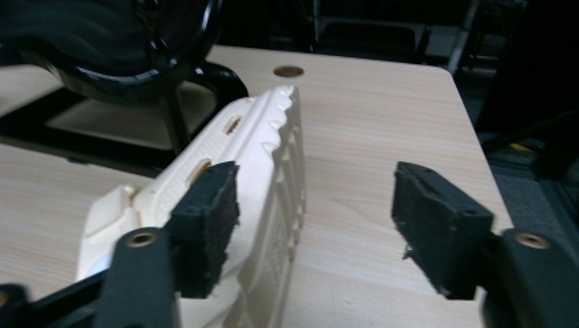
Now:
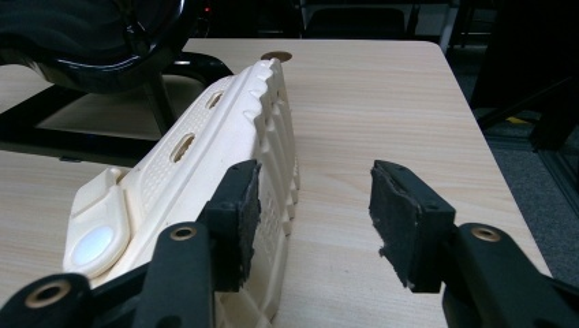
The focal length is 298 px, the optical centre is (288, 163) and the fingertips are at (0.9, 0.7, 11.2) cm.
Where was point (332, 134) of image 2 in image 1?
[340, 157]
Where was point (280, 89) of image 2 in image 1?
[296, 116]
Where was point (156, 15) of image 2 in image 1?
[178, 28]
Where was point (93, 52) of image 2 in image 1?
[113, 63]
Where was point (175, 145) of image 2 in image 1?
[191, 170]
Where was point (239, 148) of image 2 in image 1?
[257, 180]
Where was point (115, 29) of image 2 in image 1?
[136, 40]
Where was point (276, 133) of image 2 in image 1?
[290, 161]
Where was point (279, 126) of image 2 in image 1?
[293, 154]
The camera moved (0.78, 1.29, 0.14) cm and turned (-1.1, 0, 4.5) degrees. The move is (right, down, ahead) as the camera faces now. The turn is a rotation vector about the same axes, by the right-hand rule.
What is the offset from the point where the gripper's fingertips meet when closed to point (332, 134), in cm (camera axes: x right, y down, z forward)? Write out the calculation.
Same point in image 1: (340, 157)
Lens distortion: small
Without the rotation = (340, 157) rotated by (1.1, 0, -4.5) degrees = (339, 147)
Disparity in y = 147 - 134 = 13 px
Pixels from centre = 147 - 163 = -16 px
Depth = (focal length * move down - pixels from centre * move ahead) / disparity = (298 * 1.29 - (-16) * 0.14) / 13 = (384.42 - (-2.24)) / 13 = 386.66 / 13 = 29.7 cm
Right of the camera = (x - centre x) * depth / focal length = (332 - 288) * 29.7 / 298 = 4.4 cm
Down from the camera = (y - centre y) * depth / focal length = (134 - 163) * 29.7 / 298 = -2.9 cm
Offset = (right, down, depth) - fingertips = (4.4, -2.9, 29.7) - (0.9, 0.7, 11.2) = (3.5, -3.6, 18.5) cm
Would closing now pinch that exact spot? no
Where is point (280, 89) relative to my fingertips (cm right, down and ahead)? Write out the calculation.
Same point in image 1: (296, 116)
Lens distortion: small
Without the rotation = (296, 116) rotated by (1.1, 0, -4.5) degrees = (292, 110)
Disparity in y = 110 - 89 = 21 px
Pixels from centre = 110 - 163 = -53 px
Depth = (focal length * move down - pixels from centre * move ahead) / disparity = (298 * 1.29 - (-53) * 0.14) / 21 = (384.42 - (-7.42)) / 21 = 391.84 / 21 = 18.7 cm
Right of the camera = (x - centre x) * depth / focal length = (280 - 288) * 18.7 / 298 = -0.5 cm
Down from the camera = (y - centre y) * depth / focal length = (89 - 163) * 18.7 / 298 = -4.6 cm
Offset = (right, down, depth) - fingertips = (-0.5, -4.6, 18.7) - (0.9, 0.7, 11.2) = (-1.4, -5.3, 7.5) cm
Would closing now pinch that exact spot? no
